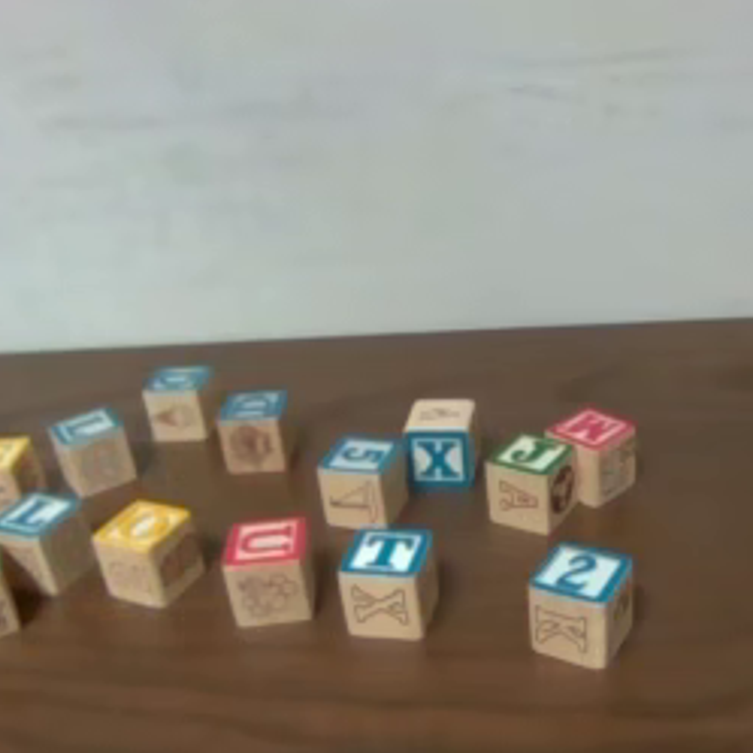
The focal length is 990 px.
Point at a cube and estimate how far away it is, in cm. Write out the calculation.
Position in the image: (270, 551)
Edge pixels: (262, 521), (274, 623)
Apparent span = sqrt((274 - 262)^2 + (623 - 521)^2) = 103 px
Actual span ≈ 4.0 cm
Distance = focal length * actual span / apparent span = 990 * 4.0 / 103 = 38.4 cm
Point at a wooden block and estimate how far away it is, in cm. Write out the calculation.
Position in the image: (585, 579)
Edge pixels: (574, 659), (587, 548)
Apparent span = sqrt((587 - 574)^2 + (659 - 548)^2) = 112 px
Actual span ≈ 4.0 cm
Distance = focal length * actual span / apparent span = 990 * 4.0 / 112 = 35.4 cm
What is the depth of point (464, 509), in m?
0.448
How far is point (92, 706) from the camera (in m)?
0.356
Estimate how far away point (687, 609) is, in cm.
37.7
